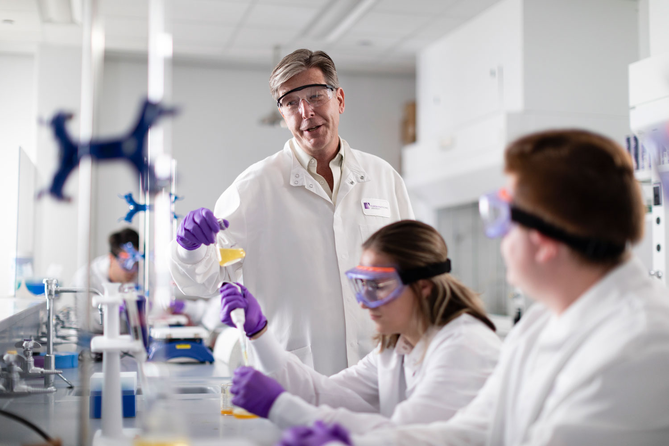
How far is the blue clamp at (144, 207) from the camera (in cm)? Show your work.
Endpoints: (118, 197), (183, 197)
Real size ~ 15.7 cm
Apparent size = 183 - 118 = 65 px
Focal length ~ 590 px
Depth = focal length * real size / apparent size = 590 * 15.7 / 65 = 142.5 cm
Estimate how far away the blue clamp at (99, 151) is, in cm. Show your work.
Endpoints: (49, 124), (178, 112)
Real size ~ 29.3 cm
Apparent size = sqrt((178 - 49)**2 + (124 - 112)**2) = 130 px
Depth = focal length * real size / apparent size = 590 * 29.3 / 130 = 133.0 cm
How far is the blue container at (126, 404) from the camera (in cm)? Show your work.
Endpoints: (90, 404), (136, 404)
Real size ~ 12.5 cm
Apparent size = 136 - 90 = 46 px
Depth = focal length * real size / apparent size = 590 * 12.5 / 46 = 160.3 cm
